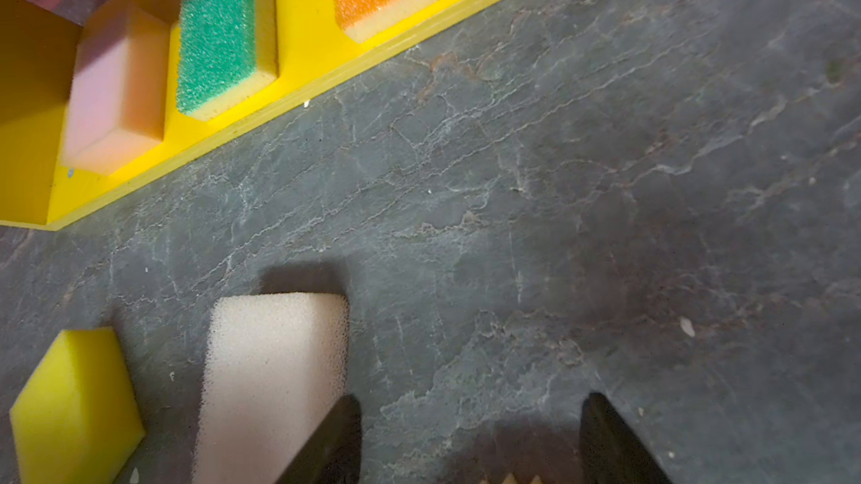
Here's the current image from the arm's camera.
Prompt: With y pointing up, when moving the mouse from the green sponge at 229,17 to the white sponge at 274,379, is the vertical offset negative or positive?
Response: Negative

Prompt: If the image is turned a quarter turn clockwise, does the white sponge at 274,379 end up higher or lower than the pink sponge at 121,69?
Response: Lower

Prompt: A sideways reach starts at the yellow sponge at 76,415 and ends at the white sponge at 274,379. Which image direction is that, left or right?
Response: Right

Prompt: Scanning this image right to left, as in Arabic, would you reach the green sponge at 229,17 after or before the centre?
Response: After

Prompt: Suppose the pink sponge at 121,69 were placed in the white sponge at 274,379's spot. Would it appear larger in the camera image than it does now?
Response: Yes

